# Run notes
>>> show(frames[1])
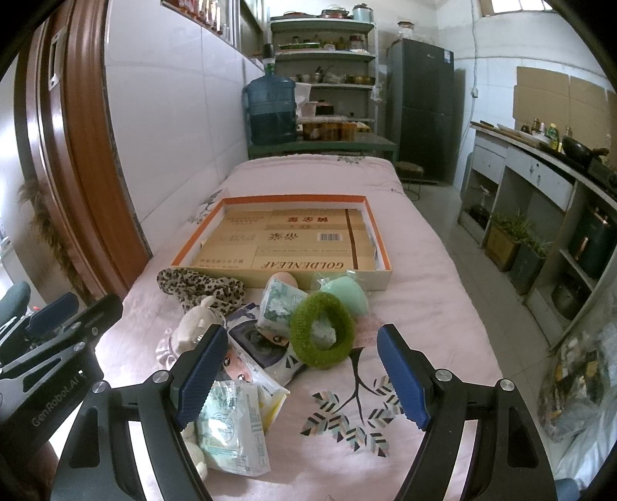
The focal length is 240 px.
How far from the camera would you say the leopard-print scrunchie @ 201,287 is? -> 278 mm
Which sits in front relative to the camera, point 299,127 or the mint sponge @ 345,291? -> The mint sponge @ 345,291
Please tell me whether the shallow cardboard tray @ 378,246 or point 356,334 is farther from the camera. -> The shallow cardboard tray @ 378,246
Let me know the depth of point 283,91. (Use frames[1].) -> 995 mm
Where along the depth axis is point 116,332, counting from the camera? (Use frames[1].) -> 247 mm
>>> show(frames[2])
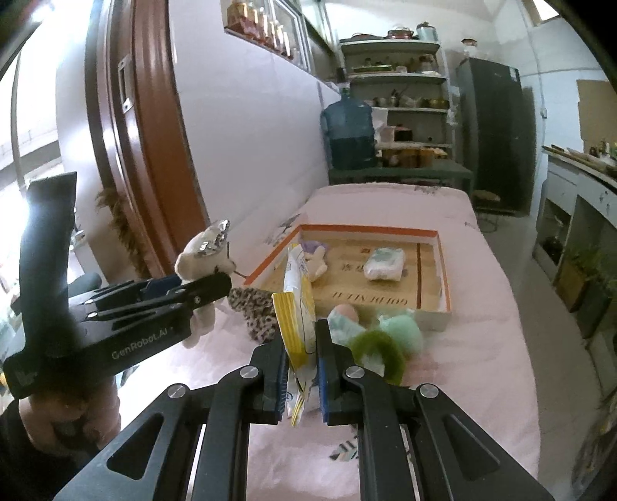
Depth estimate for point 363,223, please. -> 570 mm
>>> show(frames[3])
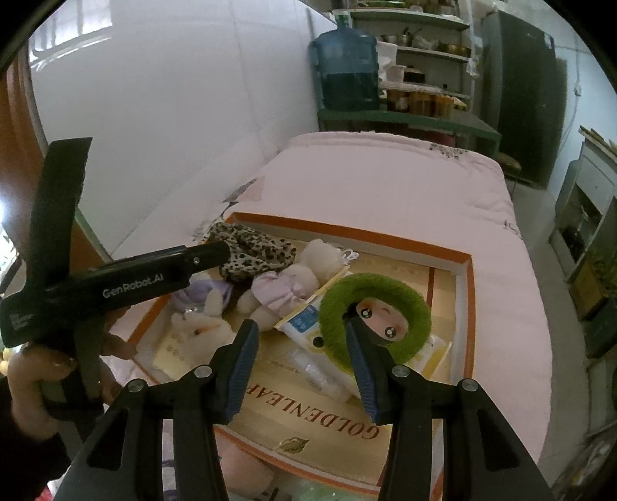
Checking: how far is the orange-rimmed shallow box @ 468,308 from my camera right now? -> 176 mm
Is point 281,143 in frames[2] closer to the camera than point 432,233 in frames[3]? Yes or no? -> No
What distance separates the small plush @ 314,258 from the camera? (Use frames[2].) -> 377 mm
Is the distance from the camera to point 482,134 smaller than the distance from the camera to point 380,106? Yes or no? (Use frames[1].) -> Yes
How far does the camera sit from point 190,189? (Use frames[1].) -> 545 mm
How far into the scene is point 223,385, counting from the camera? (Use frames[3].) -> 72 mm
